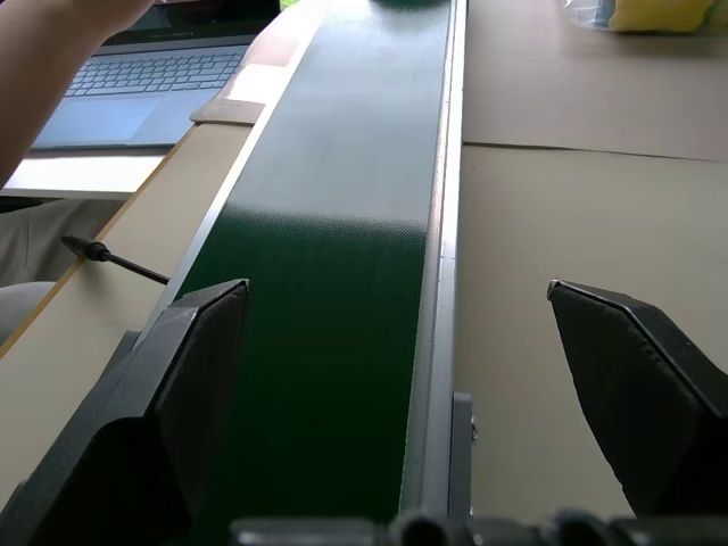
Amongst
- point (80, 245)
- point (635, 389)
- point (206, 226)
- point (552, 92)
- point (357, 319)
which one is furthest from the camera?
point (552, 92)

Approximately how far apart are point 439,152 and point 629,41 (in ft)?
0.966

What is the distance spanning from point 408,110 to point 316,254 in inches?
3.61

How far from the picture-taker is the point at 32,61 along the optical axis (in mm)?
258

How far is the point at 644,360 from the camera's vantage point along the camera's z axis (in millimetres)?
71

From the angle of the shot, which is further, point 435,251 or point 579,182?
point 579,182

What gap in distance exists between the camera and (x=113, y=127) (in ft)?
1.529

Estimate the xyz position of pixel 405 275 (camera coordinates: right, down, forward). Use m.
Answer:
(0.014, 0.000, 0.153)

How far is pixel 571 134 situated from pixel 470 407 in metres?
0.234

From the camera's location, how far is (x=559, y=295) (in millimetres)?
102

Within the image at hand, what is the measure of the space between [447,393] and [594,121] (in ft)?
0.831

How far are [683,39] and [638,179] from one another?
0.200m

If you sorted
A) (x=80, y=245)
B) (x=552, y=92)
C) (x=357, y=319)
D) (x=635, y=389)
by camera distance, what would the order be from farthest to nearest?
(x=552, y=92), (x=80, y=245), (x=357, y=319), (x=635, y=389)

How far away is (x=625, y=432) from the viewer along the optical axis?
7.5 centimetres

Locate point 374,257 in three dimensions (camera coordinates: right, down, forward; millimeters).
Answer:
(4, -6, 159)

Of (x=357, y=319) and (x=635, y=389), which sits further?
(x=357, y=319)

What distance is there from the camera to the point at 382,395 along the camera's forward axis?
0.129 metres

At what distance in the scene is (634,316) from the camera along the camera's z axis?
0.076 metres

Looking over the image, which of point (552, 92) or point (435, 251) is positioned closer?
point (435, 251)

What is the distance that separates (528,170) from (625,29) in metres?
0.216

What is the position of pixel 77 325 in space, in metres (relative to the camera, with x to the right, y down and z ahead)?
(-0.139, 0.025, 0.216)

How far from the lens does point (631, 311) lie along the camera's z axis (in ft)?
0.253

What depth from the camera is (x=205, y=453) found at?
7.2 cm
